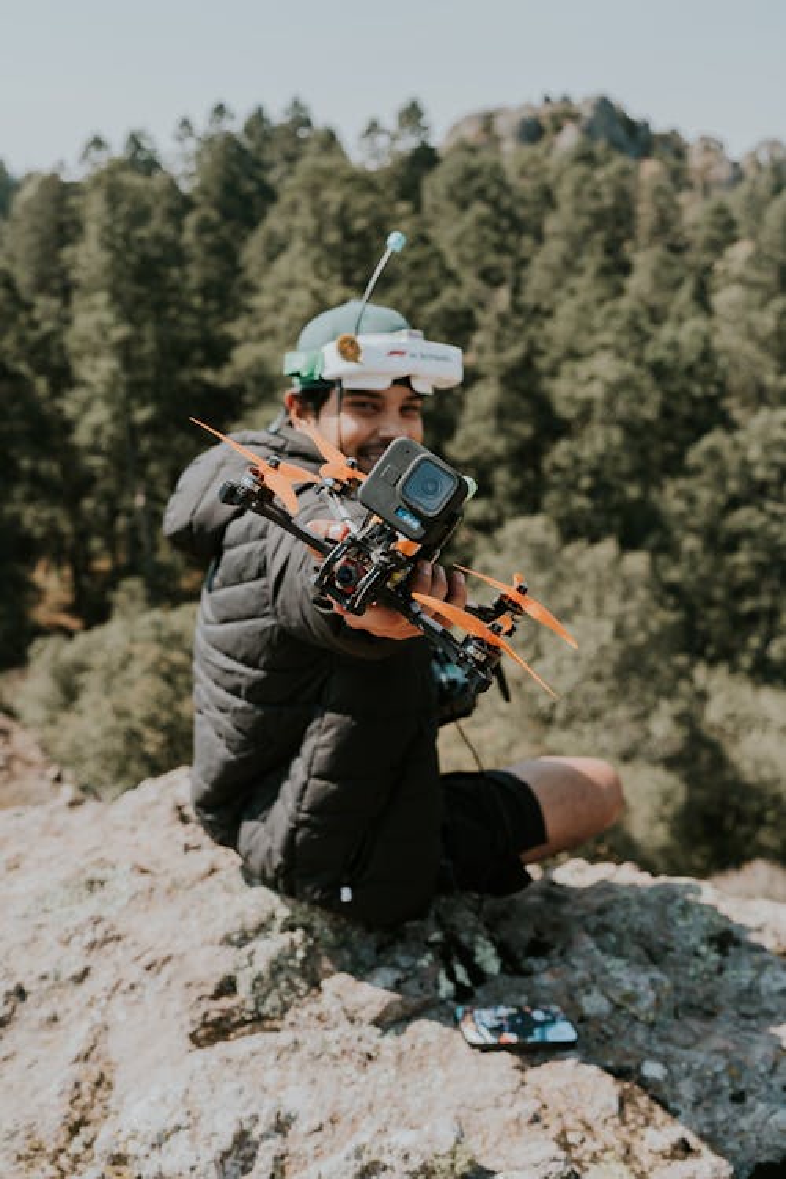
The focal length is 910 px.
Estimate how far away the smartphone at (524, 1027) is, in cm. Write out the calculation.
Edges: (458, 1028), (575, 1028)
True size across the line of sight ≈ 35.8 cm
Apparent size = 575 - 458 = 117 px
Distance = focal length * true size / apparent size = 910 * 35.8 / 117 = 278.4 cm
